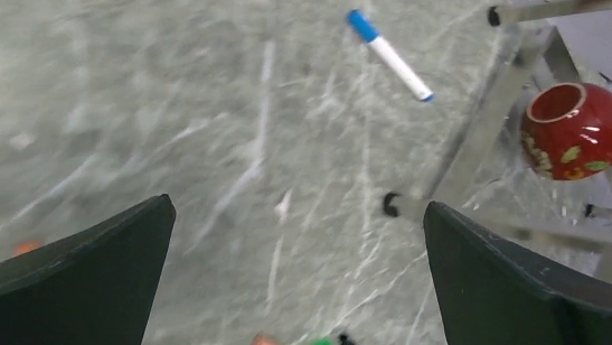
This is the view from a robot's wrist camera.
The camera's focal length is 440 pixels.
Say whether the arm needs to shift left or right to align with the white marker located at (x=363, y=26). -> right
Tell me the distance from the camera to the white marker. Measure in cm. -> 37.1
